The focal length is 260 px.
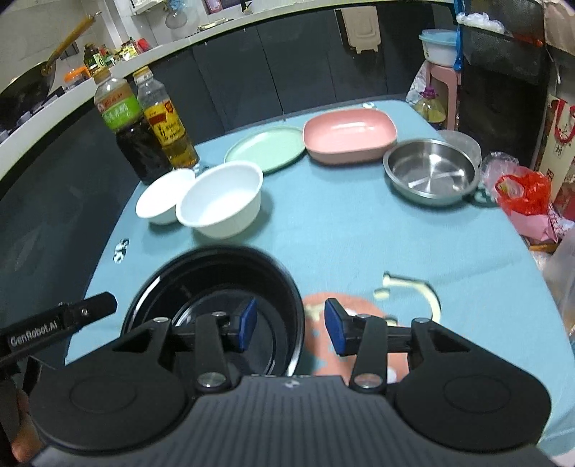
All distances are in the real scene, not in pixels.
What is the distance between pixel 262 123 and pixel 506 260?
5.118 feet

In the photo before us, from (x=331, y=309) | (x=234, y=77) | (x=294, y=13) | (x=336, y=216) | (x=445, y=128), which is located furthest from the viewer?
(x=234, y=77)

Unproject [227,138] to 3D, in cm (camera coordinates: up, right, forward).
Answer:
(20.1, -12.5, 50.5)

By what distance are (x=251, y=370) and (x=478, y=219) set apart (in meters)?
0.267

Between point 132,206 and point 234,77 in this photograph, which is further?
point 234,77

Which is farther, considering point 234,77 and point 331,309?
point 234,77

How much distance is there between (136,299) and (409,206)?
28.6 centimetres

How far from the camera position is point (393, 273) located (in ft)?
0.746

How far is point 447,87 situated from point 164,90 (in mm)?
1031

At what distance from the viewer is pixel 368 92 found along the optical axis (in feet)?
4.546

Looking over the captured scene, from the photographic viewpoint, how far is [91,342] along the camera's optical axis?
25.2 centimetres

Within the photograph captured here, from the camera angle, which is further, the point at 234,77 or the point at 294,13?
the point at 234,77

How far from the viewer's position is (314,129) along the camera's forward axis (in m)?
0.403

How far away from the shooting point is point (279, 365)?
0.177m

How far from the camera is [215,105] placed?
4.608ft

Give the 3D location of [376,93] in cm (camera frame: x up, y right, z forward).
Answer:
(87.6, 52.5, 138.8)

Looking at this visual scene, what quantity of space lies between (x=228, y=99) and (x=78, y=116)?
3.659ft

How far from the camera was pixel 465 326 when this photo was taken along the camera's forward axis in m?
0.175

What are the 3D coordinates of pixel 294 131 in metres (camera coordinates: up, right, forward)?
(0.185, 0.008, 0.438)

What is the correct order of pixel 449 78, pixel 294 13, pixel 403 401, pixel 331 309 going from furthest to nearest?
1. pixel 294 13
2. pixel 449 78
3. pixel 331 309
4. pixel 403 401

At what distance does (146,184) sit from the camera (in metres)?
0.477

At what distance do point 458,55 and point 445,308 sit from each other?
1.032 metres

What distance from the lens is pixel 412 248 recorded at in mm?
239
